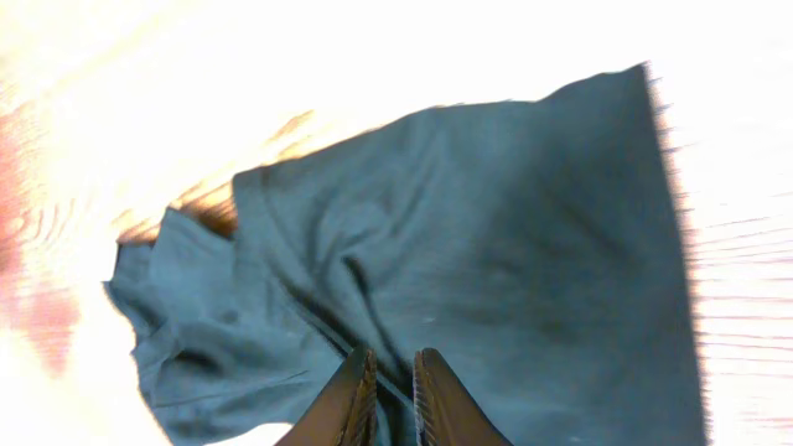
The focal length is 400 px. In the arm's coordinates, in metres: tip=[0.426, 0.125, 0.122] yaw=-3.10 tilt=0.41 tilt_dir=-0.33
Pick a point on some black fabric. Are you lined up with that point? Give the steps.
Black fabric: at (466, 236)
Spot straight below the gripper: (488, 224)
Gap right in the picture ≈ -0.011 m
Gap up in the picture ≈ -0.008 m
Picture right, in the arm's axes = (cos(yaw), sin(yaw)) = (cos(-3.10), sin(-3.10)) = (-0.999, -0.042)
Picture up, in the arm's axes = (-sin(yaw), cos(yaw)) = (0.042, -0.999)
Move = gap right × picture right + gap up × picture up = -0.011 × (-0.999, -0.042) + (-0.008) × (0.042, -0.999) = (0.011, 0.008) m
New position = tip + move = (0.426, 0.125) + (0.011, 0.008) = (0.437, 0.133) m
Distance to move = √(0.011² + 0.008²) = 0.014 m
Lined up (within 0.02 m)? 0.014 < 0.02, so yes
